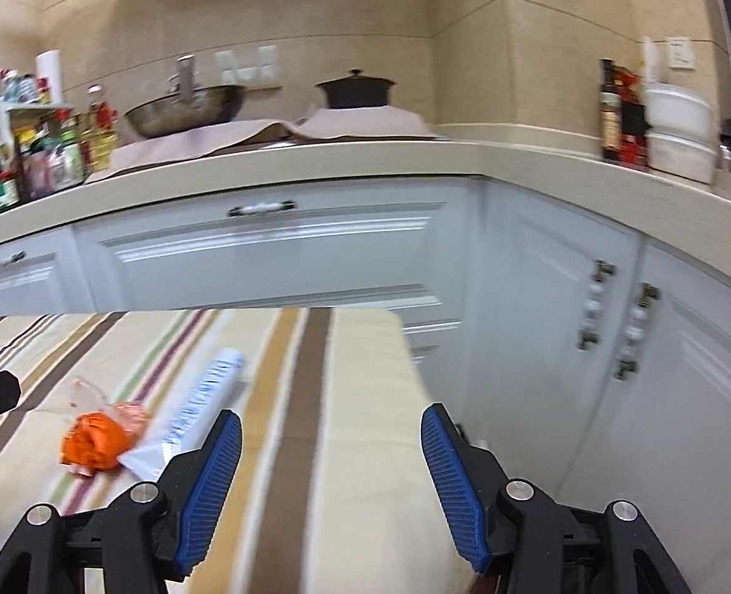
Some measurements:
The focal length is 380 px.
Prompt: If I'm looking through this camera, how far away is the spot at x=56, y=91 in mm? Digits only.
Response: 761

Prompt: Depth estimate for the wrapper at x=95, y=439, please. Answer in mm. Digits only.
Response: 191

Prompt: Compute the depth of the spot at x=97, y=259 in camera coordinates. Answer in mm. Digits only.
Response: 617

Prompt: When you look at this picture and think about how far things are from the camera, which would you say is nearer, the spot at x=320, y=135 or the spot at x=8, y=342?
Response: spot at x=8, y=342

Prompt: Give me the range from the camera to the spot at x=195, y=205. Answer in mm. Digits only.
Response: 618

Prompt: In terms of depth, which comes first from the camera: the spot at x=107, y=244 or the spot at x=142, y=351?
Response: spot at x=142, y=351

